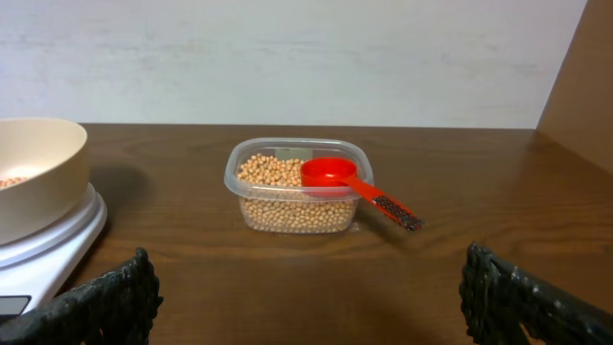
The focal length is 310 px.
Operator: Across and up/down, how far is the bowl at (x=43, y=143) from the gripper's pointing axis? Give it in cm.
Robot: 29.5 to the left; 4.5 down
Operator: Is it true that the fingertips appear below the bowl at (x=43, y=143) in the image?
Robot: yes
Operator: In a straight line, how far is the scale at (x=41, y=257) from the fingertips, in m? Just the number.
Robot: 0.304
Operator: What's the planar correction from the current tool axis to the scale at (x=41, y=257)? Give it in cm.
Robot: 23.9 to the left; 11.6 down
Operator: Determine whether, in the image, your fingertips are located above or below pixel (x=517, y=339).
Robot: above
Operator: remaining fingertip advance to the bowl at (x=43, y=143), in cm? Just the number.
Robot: 25.5
